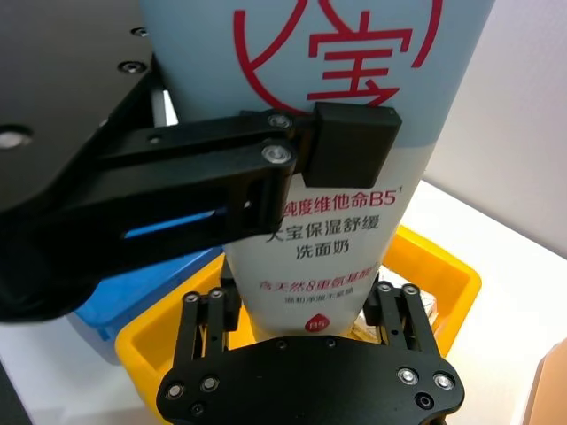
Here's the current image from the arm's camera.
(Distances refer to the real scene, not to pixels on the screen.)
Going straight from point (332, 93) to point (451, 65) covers 1.0 inches.
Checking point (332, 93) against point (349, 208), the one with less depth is point (332, 93).
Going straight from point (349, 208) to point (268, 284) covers 1.6 inches.
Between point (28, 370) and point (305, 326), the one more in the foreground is point (305, 326).
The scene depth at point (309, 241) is 3.9 inches.
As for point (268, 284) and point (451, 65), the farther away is point (268, 284).
